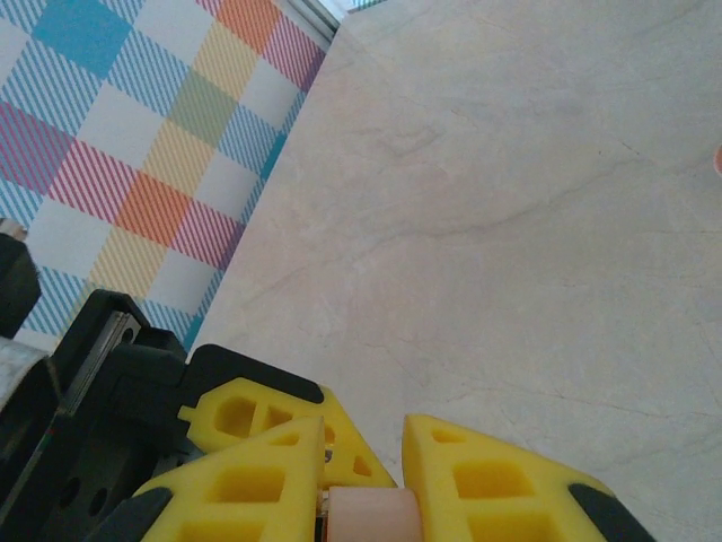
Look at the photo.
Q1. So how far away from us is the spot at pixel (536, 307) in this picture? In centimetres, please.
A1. 33.6cm.

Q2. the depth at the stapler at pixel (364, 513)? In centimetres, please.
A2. 7.0cm.

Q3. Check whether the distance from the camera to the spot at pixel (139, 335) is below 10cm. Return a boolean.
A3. False

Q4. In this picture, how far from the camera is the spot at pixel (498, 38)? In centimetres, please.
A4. 47.1cm.

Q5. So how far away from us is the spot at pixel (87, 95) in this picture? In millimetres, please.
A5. 590mm.

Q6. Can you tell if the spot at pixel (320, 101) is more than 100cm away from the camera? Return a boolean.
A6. False

